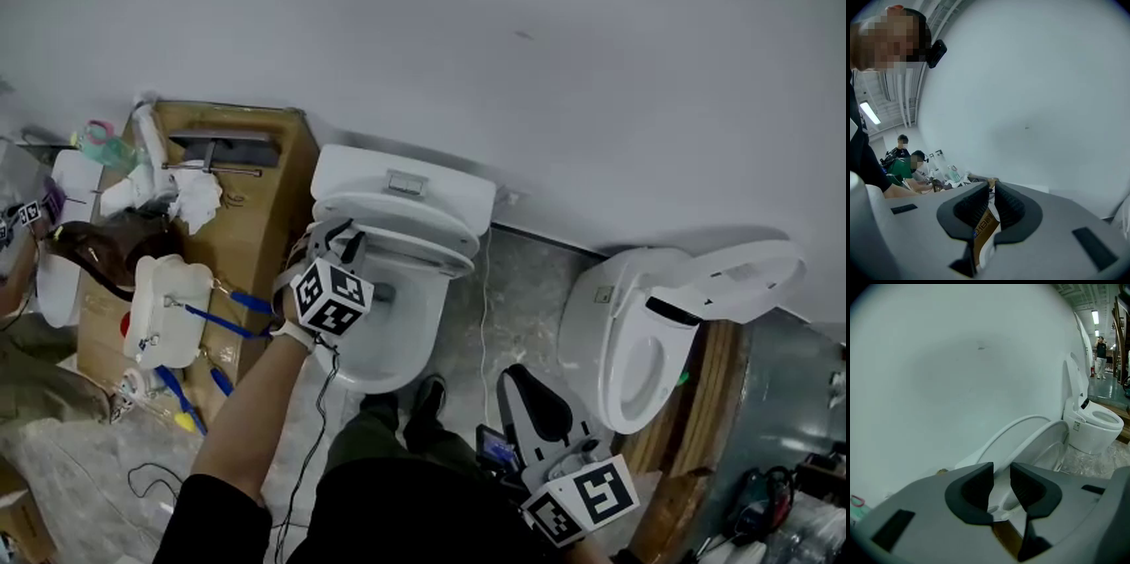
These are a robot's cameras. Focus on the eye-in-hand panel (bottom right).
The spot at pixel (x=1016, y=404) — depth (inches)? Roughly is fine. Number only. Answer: 17
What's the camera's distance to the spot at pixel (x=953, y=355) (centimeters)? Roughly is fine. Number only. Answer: 25
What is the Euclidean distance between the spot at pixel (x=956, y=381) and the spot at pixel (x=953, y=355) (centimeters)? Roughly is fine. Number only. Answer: 10
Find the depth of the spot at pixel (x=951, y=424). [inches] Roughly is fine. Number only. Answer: 13
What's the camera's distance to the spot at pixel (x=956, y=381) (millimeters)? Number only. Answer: 287
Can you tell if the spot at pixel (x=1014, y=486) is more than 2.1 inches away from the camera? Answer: yes
